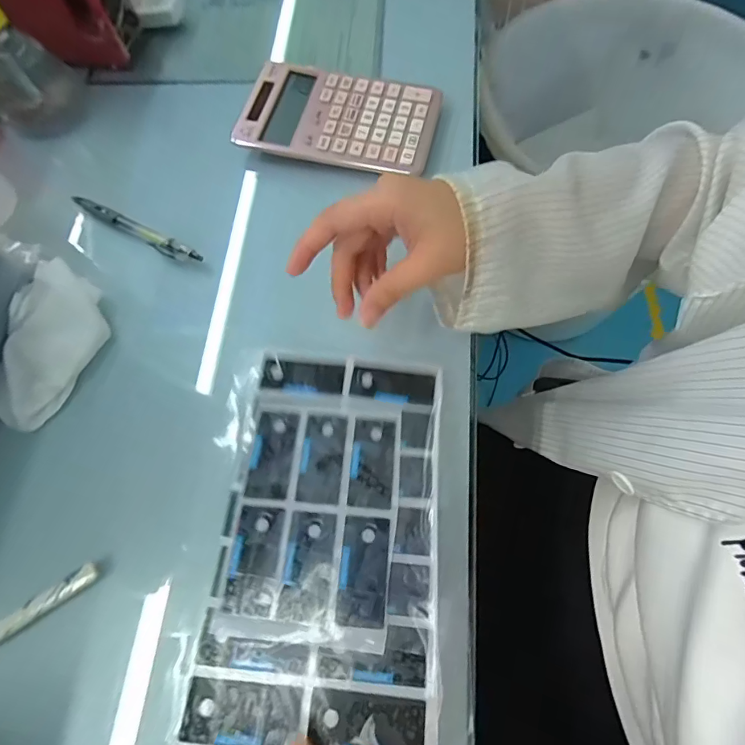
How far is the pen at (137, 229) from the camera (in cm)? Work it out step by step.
Edge pixels: (72, 200), (202, 262)
True size across the line of sight ≈ 12.5 cm
Size in the image = √((202 − 72)² + (262 − 200)²) = 144 px
Focal length ≈ 450 px
Depth = focal length × true size / size in the image = 450 × 12.5 / 144 = 39.1 cm
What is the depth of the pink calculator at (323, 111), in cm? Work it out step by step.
Edge pixels: (246, 102), (434, 134)
True size across the line of sight ≈ 17.7 cm
Size in the image = √((434 − 246)² + (134 − 102)²) = 191 px
Depth = focal length × true size / size in the image = 450 × 17.7 / 191 = 41.7 cm
